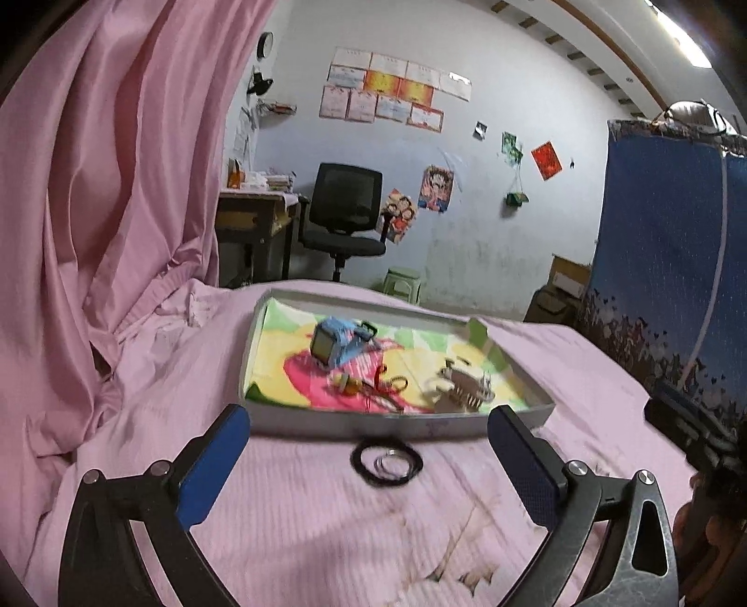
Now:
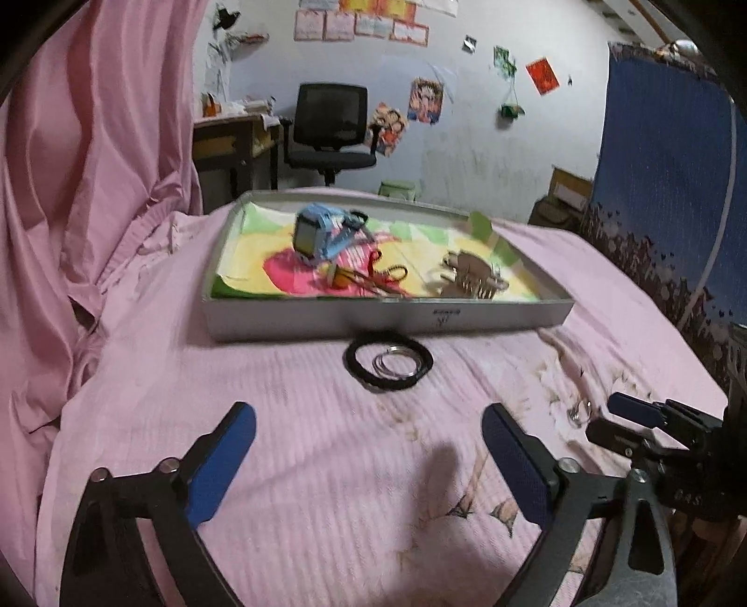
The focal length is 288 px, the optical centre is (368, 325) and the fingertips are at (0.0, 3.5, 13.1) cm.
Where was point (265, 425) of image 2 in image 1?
[289, 506]
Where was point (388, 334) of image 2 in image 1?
[388, 440]
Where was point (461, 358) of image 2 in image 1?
[447, 462]
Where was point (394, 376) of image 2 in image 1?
[390, 476]
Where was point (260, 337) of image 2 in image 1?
[282, 433]
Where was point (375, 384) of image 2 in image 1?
[375, 481]
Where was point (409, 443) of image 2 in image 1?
[399, 527]
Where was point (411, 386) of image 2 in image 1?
[404, 484]
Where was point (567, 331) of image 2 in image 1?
[547, 431]
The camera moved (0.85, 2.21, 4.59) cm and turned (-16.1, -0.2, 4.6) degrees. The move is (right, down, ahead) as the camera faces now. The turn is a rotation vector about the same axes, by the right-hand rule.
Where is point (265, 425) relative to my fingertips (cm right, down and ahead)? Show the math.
Match in image 1: (289, 506)
Lens distortion: too large to triangulate
Depth by eye ≈ 12.7 cm
Right of the camera ≈ -5.0 cm
Down from the camera ≈ 4.8 cm
From the fingertips = (right, down, depth) - fingertips = (-5.0, 4.8, 12.7) - (0.0, 3.5, 13.1) = (-5.0, 1.3, -0.4) cm
Between the fingers? maybe
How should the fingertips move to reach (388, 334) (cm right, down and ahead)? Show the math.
Match in image 1: (388, 440)
Lens distortion: too large to triangulate
Depth by eye ≈ 19.8 cm
Right of the camera = (x - centre x) · depth / focal length = (388 - 368) · 19.8 / 288 = 1.4 cm
Down from the camera = (y - centre y) · depth / focal length = (334 - 325) · 19.8 / 288 = 0.6 cm
From the fingertips = (right, down, depth) - fingertips = (1.4, 0.6, 19.8) - (0.0, 3.5, 13.1) = (1.4, -2.9, 6.7) cm
Between the fingers? no
